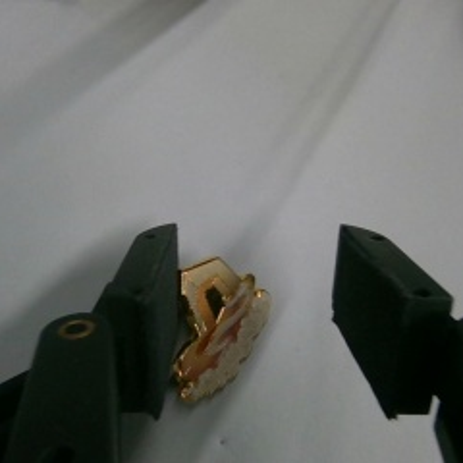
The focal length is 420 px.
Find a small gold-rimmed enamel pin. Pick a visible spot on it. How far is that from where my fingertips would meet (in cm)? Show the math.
Where the fingertips would meet: at (257, 259), depth: about 11.4 cm
Small gold-rimmed enamel pin: at (226, 303), depth: about 10.9 cm
Ahead = object depth - fingertip depth = 10.9 - 11.4 = -0.5 cm
Right of the fingertips: about -0.8 cm
Down from the fingertips: about 1.1 cm
Straight-line distance = sqrt(ahead^2 + right^2 + down^2) = sqrt((-0.5)^2 + (-0.8)^2 + 1.1^2) = 1.4 cm
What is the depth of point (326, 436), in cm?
11.9
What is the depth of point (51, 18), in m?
0.136
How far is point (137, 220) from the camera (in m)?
0.121
